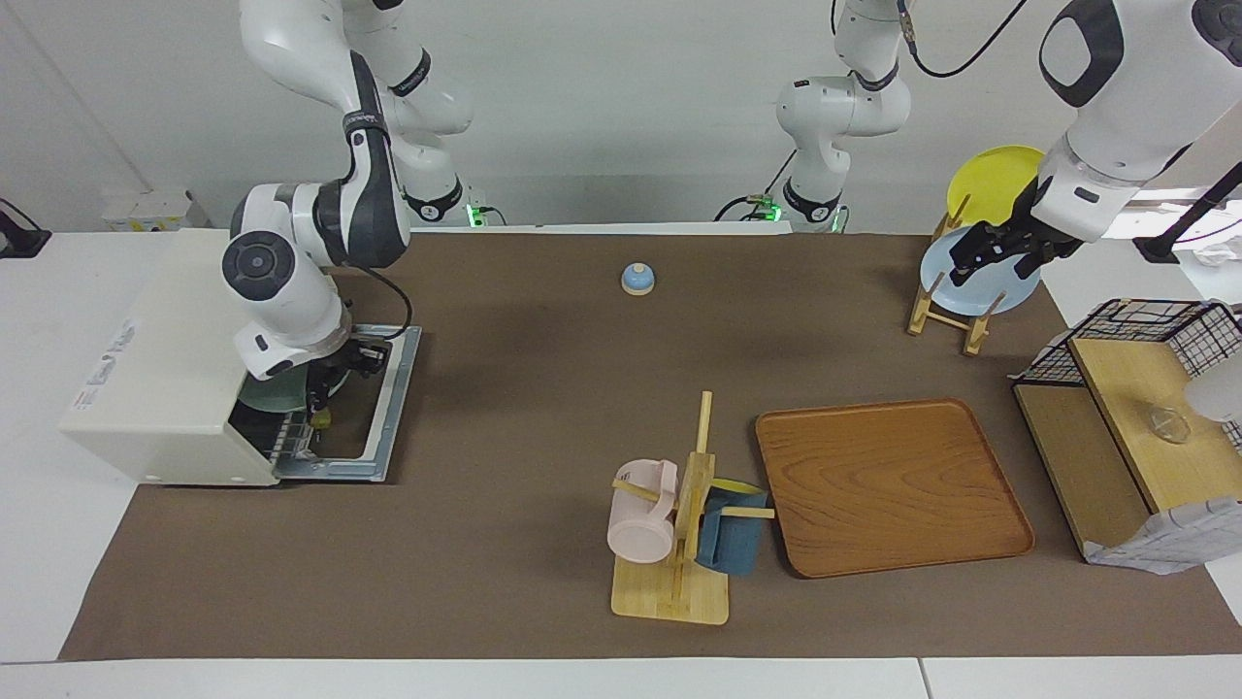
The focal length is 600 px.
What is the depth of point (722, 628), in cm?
80.5
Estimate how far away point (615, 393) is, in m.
1.021
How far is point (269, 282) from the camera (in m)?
0.592
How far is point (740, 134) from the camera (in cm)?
178.2
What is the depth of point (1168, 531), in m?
0.750
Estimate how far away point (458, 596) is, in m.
0.825
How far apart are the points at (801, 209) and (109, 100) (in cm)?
183.1
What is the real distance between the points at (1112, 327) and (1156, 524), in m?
0.301
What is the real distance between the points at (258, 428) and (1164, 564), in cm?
135.9
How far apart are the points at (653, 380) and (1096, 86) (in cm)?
68.8
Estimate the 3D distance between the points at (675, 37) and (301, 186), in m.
1.188
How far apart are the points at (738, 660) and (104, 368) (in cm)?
91.5
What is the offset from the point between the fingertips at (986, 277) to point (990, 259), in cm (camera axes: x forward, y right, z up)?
-6.5, -3.6, 1.3
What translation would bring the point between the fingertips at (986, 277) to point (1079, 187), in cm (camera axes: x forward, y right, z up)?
-19.6, -3.1, 6.1
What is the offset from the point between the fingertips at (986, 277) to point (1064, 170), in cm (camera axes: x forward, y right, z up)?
-18.8, -3.9, 8.1
